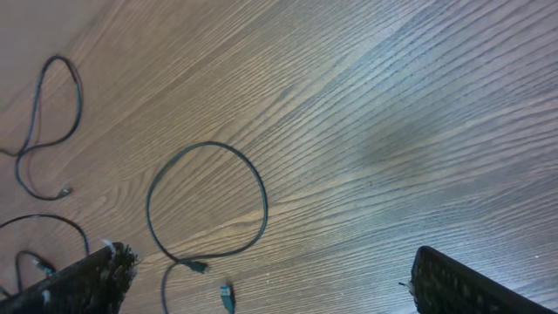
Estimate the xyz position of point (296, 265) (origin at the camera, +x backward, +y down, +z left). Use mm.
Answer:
(-360, 140, -25)

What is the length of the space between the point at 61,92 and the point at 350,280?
552 mm

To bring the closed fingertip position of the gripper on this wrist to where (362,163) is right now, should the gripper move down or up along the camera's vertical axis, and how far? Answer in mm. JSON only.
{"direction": "up", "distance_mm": 26}

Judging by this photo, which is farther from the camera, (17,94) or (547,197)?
(17,94)

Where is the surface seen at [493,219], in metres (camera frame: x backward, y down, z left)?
(-0.277, 0.063, -0.214)

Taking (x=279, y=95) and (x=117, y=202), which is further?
(x=117, y=202)

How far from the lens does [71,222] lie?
51.8 cm

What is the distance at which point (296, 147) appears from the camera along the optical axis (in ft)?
1.125

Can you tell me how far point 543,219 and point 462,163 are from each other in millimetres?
84

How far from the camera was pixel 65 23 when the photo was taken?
45.8cm

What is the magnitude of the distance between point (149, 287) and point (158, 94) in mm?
311

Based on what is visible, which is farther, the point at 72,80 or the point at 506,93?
the point at 72,80

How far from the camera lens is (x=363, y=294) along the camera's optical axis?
333 millimetres

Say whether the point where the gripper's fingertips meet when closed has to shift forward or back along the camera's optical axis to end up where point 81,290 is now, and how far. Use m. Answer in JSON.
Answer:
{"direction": "back", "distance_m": 0.023}

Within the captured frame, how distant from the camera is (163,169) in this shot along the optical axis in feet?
1.380

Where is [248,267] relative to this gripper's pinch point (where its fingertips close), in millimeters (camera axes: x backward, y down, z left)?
(-292, 118, 37)

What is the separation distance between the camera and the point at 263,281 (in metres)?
0.380

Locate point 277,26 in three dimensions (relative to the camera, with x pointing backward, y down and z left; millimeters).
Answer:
(-334, -153, -2)

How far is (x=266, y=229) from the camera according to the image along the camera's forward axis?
1.214 ft

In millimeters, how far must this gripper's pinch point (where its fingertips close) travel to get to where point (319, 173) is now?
247

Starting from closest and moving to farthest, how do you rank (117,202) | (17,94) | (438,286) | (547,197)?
1. (438,286)
2. (547,197)
3. (117,202)
4. (17,94)

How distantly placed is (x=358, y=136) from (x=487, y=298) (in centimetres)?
26.2

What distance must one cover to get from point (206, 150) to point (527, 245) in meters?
0.372

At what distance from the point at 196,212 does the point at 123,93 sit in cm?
21.7

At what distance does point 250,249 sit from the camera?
0.382 metres

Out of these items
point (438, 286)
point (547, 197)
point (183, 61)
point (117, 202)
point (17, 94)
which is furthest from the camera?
point (17, 94)

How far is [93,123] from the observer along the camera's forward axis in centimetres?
46.7
